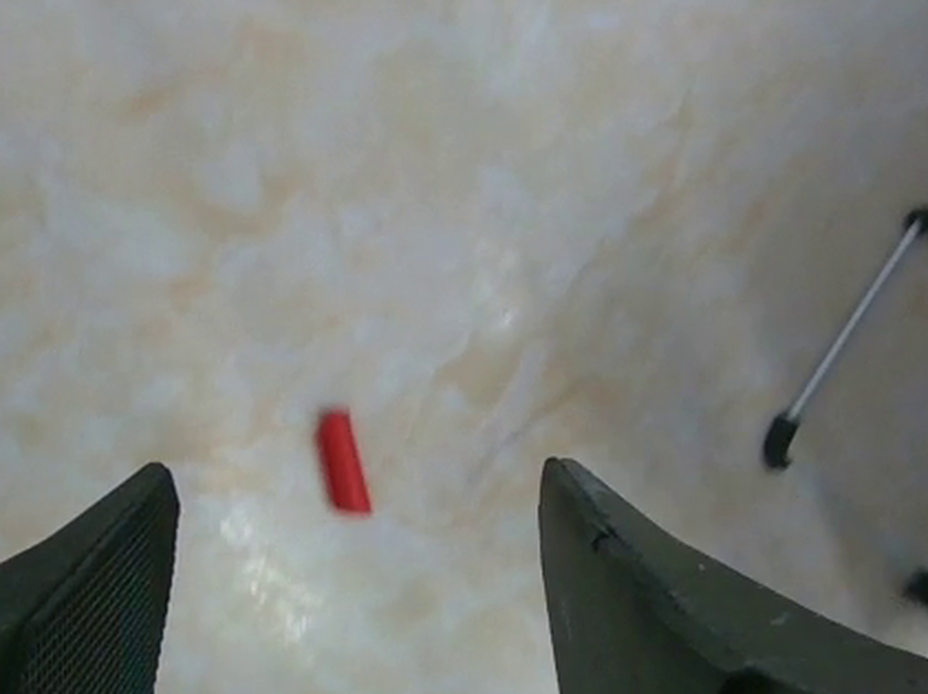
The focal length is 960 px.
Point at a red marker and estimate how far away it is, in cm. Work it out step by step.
Location: (347, 483)
Endpoints: (328, 410), (353, 513)
Apparent size = sqrt((353 - 328)**2 + (513 - 410)**2) = 106 px
Actual size ~ 4.1 cm
Depth = focal length * actual size / apparent size = 960 * 4.1 / 106 = 37.1 cm
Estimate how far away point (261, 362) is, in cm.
37.0
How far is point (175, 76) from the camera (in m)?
0.364
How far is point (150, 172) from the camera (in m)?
0.360
